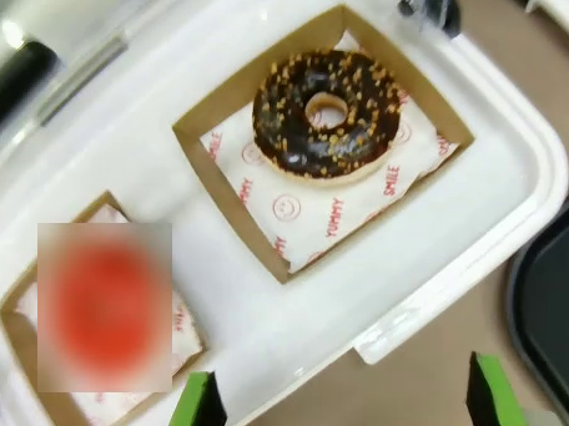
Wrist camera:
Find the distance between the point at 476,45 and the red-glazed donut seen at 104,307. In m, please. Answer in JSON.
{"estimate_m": 0.313}
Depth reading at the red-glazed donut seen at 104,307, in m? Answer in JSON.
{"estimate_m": 0.274}
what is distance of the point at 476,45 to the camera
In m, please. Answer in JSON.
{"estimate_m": 0.291}
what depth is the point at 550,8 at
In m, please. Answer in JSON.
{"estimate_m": 0.263}
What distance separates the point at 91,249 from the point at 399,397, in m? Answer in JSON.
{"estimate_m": 0.225}
